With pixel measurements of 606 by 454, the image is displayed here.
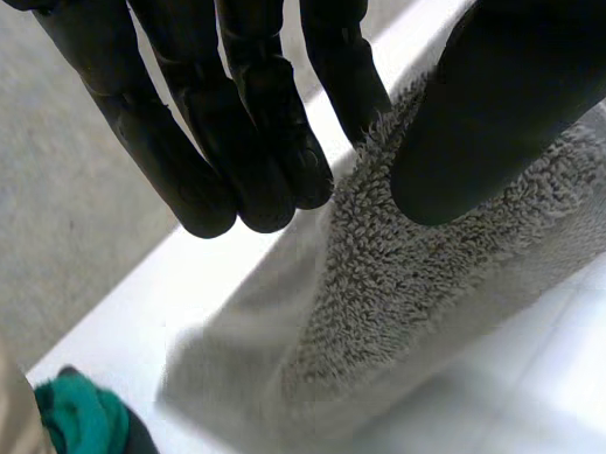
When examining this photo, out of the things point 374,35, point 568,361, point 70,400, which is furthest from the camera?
point 374,35

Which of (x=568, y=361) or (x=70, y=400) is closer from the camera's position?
(x=568, y=361)

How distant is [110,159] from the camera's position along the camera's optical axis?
61.8cm

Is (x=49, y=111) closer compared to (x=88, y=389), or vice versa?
(x=88, y=389)

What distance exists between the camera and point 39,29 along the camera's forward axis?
1.809 feet

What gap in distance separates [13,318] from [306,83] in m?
0.54

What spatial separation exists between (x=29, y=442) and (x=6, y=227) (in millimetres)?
371

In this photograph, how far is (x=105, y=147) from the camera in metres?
0.61

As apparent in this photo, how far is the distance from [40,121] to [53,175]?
0.217ft

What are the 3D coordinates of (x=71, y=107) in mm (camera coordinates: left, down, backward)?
(290, -149, -584)

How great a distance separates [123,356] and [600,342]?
433 millimetres

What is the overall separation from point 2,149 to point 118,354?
284 mm

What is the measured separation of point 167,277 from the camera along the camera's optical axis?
571mm

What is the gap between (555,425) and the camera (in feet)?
0.72

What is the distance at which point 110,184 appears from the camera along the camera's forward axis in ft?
2.04

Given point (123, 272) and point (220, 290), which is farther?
point (123, 272)

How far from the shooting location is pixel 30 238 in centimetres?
58.3

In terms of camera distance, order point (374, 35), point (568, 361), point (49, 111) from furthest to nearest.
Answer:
point (374, 35)
point (49, 111)
point (568, 361)

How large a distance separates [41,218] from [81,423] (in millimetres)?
354

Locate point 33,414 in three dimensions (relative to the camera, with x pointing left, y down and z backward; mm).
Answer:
(176, 123, -299)

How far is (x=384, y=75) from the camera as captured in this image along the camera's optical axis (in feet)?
2.13

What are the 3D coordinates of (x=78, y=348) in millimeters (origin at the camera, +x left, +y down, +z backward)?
(275, 150, -565)

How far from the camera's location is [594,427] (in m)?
0.21
